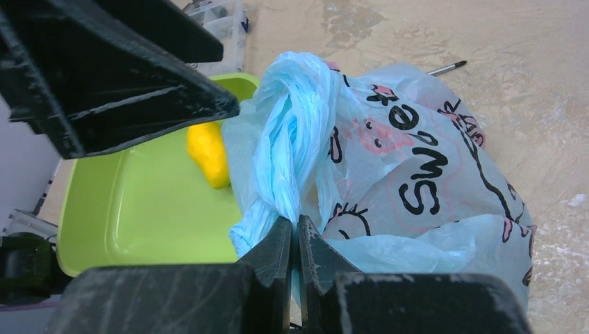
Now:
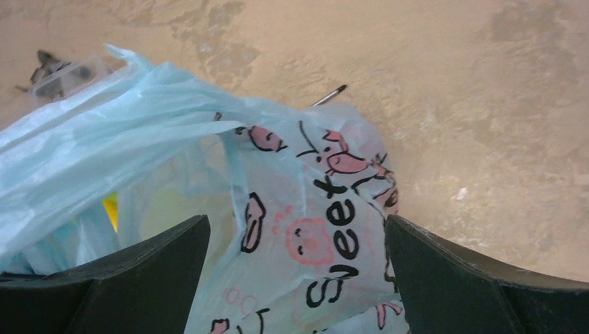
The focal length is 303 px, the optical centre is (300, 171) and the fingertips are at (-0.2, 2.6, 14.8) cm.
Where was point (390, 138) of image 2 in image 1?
[501, 122]
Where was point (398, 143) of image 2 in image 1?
[509, 128]
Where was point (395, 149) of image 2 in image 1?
[504, 135]
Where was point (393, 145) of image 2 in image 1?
[503, 129]
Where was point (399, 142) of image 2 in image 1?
[511, 127]
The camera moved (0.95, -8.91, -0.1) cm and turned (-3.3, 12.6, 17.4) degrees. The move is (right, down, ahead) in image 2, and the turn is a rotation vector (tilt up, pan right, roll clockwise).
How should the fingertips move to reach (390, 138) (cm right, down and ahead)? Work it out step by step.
Same point in image 1: (501, 122)
Lens distortion: small
Corrected for the turn = (501, 122) rotated by (3.3, -12.6, -17.4) degrees = (396, 67)
Shift in y = 67 - 138 = -71 px
Pixels from centre = 67 - 171 = -104 px
Depth = (focal length × move down - pixels from centre × move ahead) / shift = (303 × (-8.91) - (-104) × (-0.1)) / (-71) = (-2699.73 - 10.4) / (-71) = -2710.13 / (-71) = 38.2 cm
Right of the camera = (x - centre x) × depth / focal length = (390 - 300) × 38.2 / 303 = 11.3 cm
Down from the camera = (y - centre y) × depth / focal length = (138 - 171) × 38.2 / 303 = -4.2 cm
From the fingertips = (right, down, depth) - fingertips = (11.3, -4.2, 38.2) - (-0.2, 2.6, 14.8) = (11.5, -6.8, 23.4) cm
Between the fingers? no
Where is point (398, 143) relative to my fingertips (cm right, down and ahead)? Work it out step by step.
Same point in image 1: (509, 128)
Lens distortion: small
Corrected for the turn = (509, 128) rotated by (3.3, -12.6, -17.4) degrees = (404, 70)
Shift in y = 70 - 143 = -73 px
Pixels from centre = 70 - 171 = -101 px
Depth = (focal length × move down - pixels from centre × move ahead) / shift = (303 × (-8.91) - (-101) × (-0.1)) / (-73) = (-2699.73 - 10.1) / (-73) = -2709.83 / (-73) = 37.1 cm
Right of the camera = (x - centre x) × depth / focal length = (398 - 300) × 37.1 / 303 = 12.0 cm
Down from the camera = (y - centre y) × depth / focal length = (143 - 171) × 37.1 / 303 = -3.4 cm
From the fingertips = (right, down, depth) - fingertips = (12.0, -3.4, 37.1) - (-0.2, 2.6, 14.8) = (12.2, -6.0, 22.3) cm
Between the fingers? no
